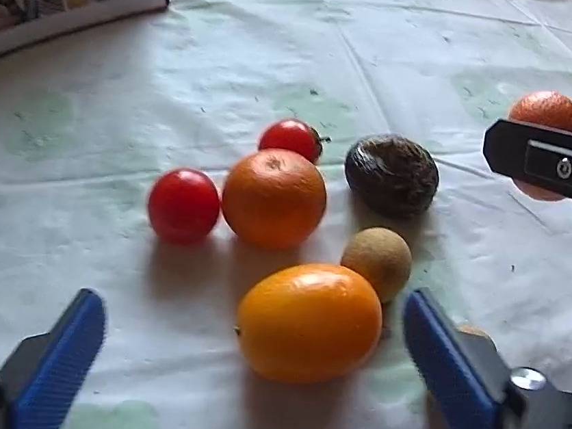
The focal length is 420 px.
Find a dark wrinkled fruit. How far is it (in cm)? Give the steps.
Pixel: (393, 173)
Endpoints: (347, 153), (433, 196)
Size in pixels = √((433 - 347)² + (196 - 153)²) = 96 px
True size ≈ 4.1 cm
Distance = focal length · true size / size in pixels = 420 · 4.1 / 96 = 17.9 cm
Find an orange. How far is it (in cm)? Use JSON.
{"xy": [310, 321], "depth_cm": 11.1}
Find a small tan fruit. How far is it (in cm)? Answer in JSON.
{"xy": [375, 253], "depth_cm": 13.8}
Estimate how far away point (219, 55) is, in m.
0.264
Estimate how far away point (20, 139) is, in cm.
20.8
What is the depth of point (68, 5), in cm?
28.3
